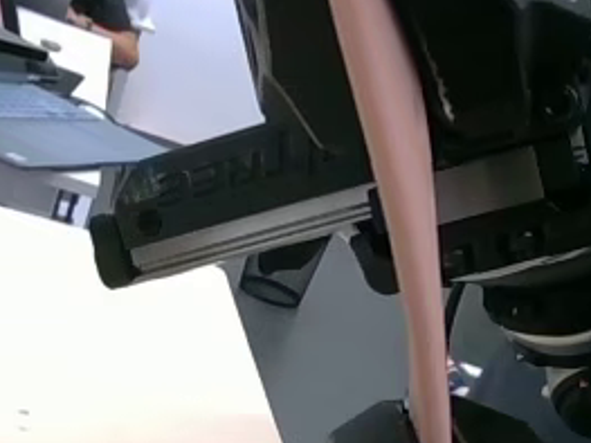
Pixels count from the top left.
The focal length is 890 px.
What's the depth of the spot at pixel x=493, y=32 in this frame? 8.4cm
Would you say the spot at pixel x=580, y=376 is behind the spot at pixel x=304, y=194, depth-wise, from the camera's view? yes
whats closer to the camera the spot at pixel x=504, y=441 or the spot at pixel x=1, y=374 the spot at pixel x=504, y=441
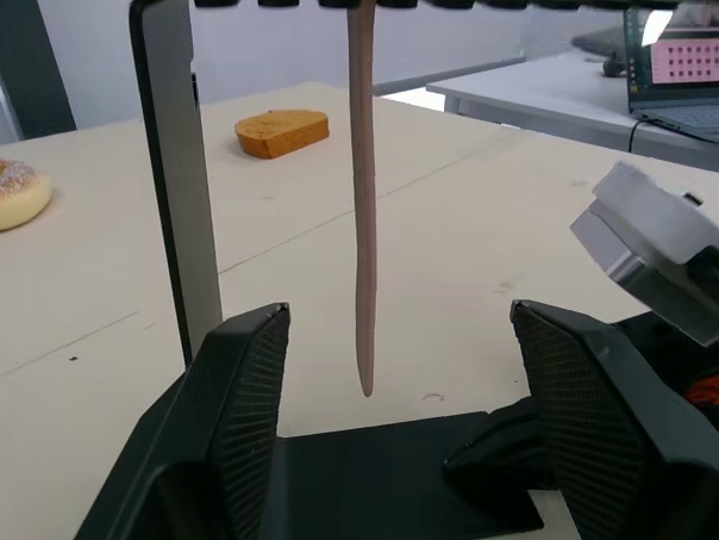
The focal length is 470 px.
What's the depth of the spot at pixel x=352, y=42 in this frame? 8.5cm
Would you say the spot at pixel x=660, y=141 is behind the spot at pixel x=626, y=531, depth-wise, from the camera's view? yes
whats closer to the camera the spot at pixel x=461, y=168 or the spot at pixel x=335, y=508 the spot at pixel x=335, y=508
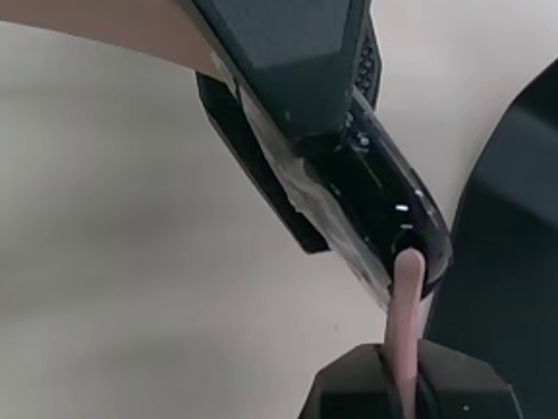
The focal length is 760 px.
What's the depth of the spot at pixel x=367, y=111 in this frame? 8.8cm
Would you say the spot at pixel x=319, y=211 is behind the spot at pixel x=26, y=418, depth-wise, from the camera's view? no
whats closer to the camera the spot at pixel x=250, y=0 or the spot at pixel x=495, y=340 the spot at pixel x=250, y=0
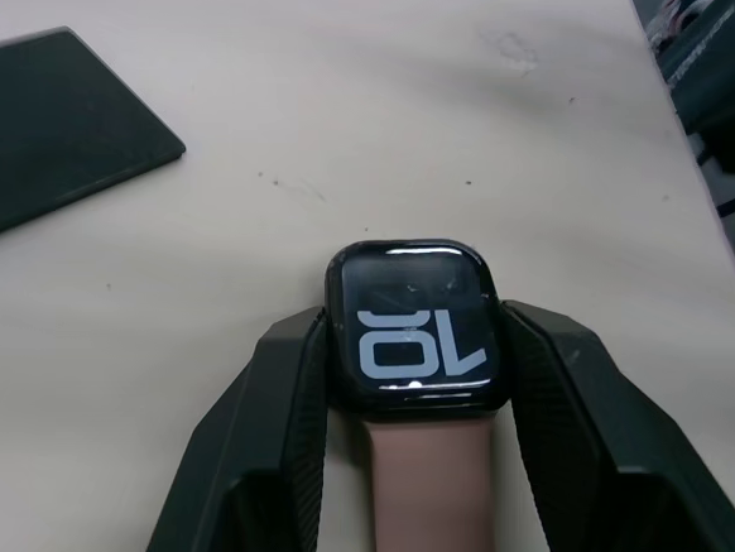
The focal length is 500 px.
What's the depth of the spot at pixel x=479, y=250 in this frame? 12.8cm
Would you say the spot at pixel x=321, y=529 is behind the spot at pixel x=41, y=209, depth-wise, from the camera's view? no
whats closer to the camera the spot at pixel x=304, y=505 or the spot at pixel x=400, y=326 the spot at pixel x=304, y=505
